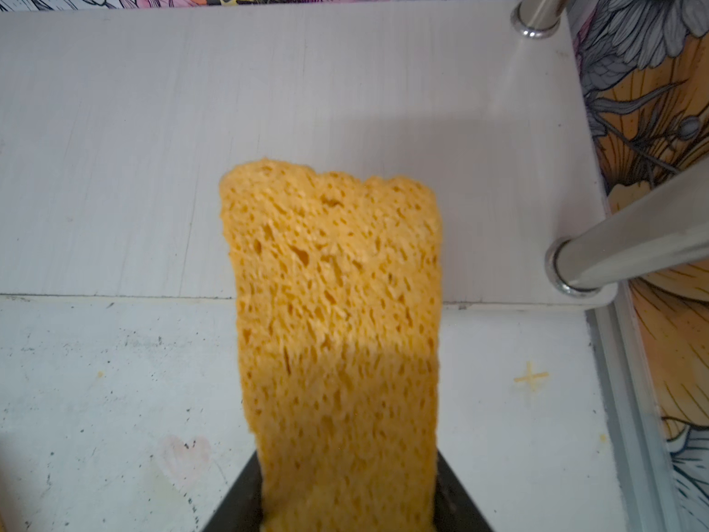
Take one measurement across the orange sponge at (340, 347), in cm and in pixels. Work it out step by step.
Real size ≈ 4.6 cm
Endpoints: (238, 347), (438, 347)
Size in the image = 438 - 238 = 200 px
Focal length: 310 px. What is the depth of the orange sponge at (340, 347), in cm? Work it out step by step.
Distance = focal length · real size / size in the image = 310 · 4.6 / 200 = 7.1 cm
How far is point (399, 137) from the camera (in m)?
0.187
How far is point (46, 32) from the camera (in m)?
0.219
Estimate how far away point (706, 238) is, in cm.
10.0
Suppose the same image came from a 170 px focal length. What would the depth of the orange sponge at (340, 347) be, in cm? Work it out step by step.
Distance = focal length · real size / size in the image = 170 · 4.6 / 200 = 3.9 cm
